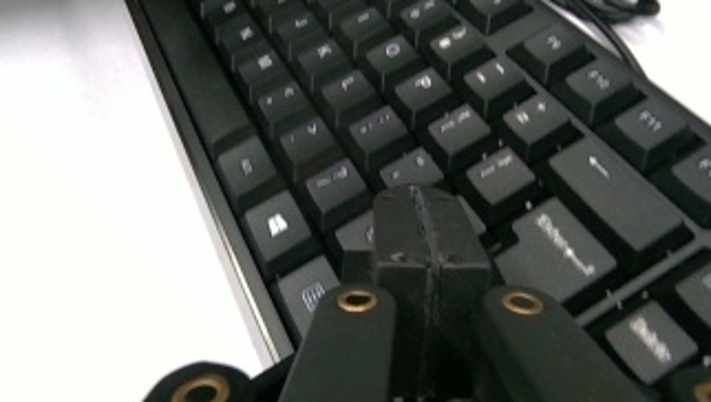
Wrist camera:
Relative to the camera, is pixel (x=597, y=76) farther off than pixel (x=124, y=215)? Reply YES or NO.
=> NO
I'd like to know which is nearer the camera: pixel (x=641, y=173) or pixel (x=166, y=290).
=> pixel (x=641, y=173)
pixel (x=202, y=109) vs pixel (x=570, y=160), which is further away
=> pixel (x=202, y=109)
what is distance of pixel (x=314, y=80) to the camera
Give it in centimeters.
=> around 15.8 cm
